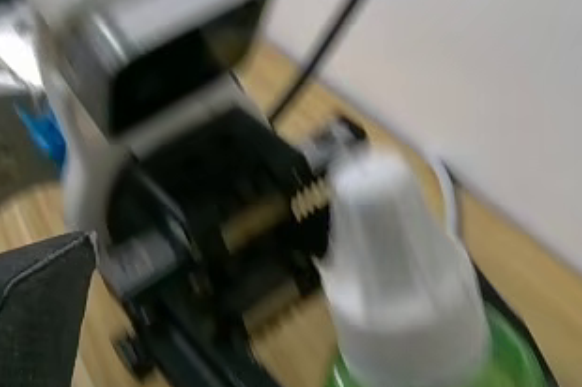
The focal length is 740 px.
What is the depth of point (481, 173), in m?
0.419
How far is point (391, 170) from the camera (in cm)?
12.0
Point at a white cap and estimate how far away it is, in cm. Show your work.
Pixel: (398, 278)
Opposite edges: (327, 293), (467, 257)
Size in pixels = sqrt((467 - 327)^2 + (293 - 257)^2) = 145 px
True size ≈ 2.7 cm
Depth = focal length * true size / size in pixels = 740 * 2.7 / 145 = 13.8 cm
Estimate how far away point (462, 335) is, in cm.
13.6
